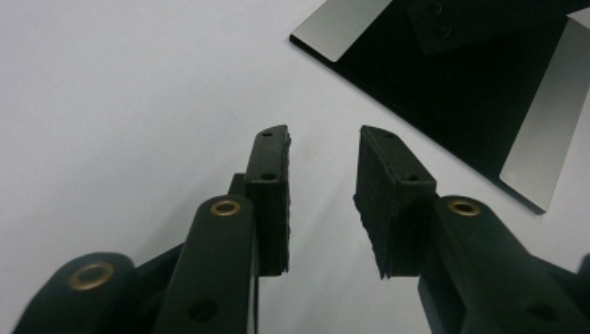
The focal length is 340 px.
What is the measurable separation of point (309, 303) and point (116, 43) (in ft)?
0.491

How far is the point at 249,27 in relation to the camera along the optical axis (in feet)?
0.615

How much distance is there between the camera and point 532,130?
7.58 inches

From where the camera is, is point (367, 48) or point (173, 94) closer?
point (173, 94)

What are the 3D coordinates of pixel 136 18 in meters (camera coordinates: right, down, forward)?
(-0.081, -0.076, 0.177)

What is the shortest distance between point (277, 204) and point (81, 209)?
9.2 cm

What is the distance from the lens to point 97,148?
14.4 cm

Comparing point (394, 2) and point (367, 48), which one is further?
point (394, 2)

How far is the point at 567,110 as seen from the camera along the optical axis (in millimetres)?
205

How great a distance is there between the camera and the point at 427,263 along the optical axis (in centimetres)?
7.9

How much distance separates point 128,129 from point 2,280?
70mm

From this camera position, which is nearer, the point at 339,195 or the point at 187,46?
the point at 339,195

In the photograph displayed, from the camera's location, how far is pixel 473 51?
207 millimetres

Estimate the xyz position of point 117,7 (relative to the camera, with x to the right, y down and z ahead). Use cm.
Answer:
(-9.1, -8.2, 17.8)

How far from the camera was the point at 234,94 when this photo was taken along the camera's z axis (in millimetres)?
168

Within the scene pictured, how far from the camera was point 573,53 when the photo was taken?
0.747 ft

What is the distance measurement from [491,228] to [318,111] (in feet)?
0.377

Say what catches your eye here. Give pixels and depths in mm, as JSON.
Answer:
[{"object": "plate", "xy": [473, 106], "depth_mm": 189}]
